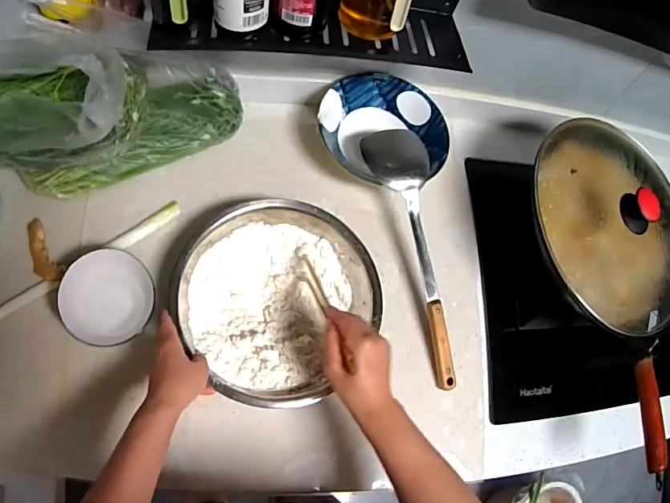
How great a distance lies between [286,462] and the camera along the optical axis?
61.3cm

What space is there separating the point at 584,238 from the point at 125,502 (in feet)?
2.13

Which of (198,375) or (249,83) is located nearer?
(198,375)

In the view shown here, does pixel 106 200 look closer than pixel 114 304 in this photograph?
No

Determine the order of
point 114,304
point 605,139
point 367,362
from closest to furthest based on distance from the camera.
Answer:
1. point 367,362
2. point 114,304
3. point 605,139

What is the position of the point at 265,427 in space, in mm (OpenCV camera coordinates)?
(-84, 232, 621)

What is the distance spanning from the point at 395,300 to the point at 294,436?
0.798 feet

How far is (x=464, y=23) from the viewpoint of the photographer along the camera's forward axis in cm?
64.4

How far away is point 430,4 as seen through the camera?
611 mm

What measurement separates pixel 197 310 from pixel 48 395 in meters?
0.24

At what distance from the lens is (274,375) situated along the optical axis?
23.95 inches

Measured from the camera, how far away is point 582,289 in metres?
0.63

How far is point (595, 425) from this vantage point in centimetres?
72.1

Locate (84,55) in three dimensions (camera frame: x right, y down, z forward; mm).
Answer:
(-278, -228, 483)

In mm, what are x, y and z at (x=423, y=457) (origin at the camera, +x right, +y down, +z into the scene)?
(95, 200, 456)

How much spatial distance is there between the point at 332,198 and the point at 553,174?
13.43 inches

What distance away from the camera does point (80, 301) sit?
0.55m

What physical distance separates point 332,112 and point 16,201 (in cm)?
51.2

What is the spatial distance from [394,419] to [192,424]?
281 mm

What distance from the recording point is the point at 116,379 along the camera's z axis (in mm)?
601

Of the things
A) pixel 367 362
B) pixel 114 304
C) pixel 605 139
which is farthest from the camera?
pixel 605 139

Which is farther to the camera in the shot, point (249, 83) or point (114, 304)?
point (249, 83)

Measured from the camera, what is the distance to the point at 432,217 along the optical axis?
31.46 inches
